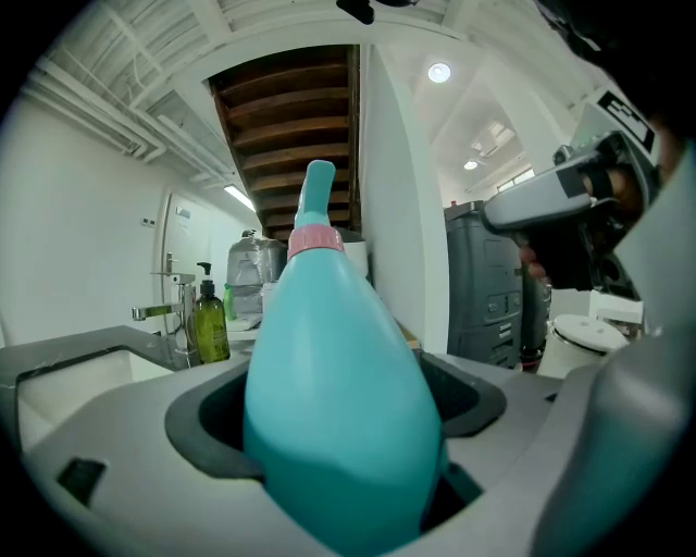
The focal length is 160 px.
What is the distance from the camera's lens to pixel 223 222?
9.244 feet

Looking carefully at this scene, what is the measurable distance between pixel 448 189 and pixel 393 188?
281.51 inches

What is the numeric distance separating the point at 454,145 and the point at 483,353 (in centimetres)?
629.9

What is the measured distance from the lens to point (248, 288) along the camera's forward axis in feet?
4.229

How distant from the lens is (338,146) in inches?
56.04

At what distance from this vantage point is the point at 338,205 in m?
2.056

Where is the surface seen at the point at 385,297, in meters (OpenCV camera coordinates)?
(0.249, 0.138, 1.094)

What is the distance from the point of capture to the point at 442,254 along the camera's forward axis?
20.60 inches

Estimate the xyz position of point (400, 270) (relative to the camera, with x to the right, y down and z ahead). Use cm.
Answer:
(24.9, -3.3, 76.6)

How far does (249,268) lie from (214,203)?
2.514 meters

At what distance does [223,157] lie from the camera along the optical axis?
1.721 m

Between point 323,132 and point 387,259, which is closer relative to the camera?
point 387,259

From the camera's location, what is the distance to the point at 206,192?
223.2 centimetres

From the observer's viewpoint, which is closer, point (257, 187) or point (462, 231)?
point (462, 231)

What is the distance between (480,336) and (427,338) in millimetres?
352

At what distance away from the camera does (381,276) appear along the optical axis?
1.221 m

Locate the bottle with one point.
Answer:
(338, 401)

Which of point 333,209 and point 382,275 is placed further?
point 333,209
